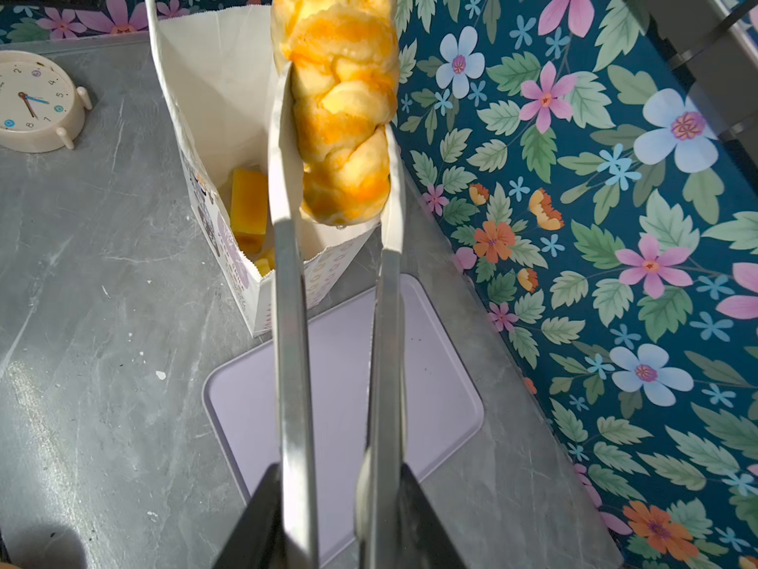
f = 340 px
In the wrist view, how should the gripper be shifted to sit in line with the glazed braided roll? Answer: 0.2 cm to the right; 11.1 cm up.
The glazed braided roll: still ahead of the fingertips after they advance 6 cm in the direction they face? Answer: Yes.
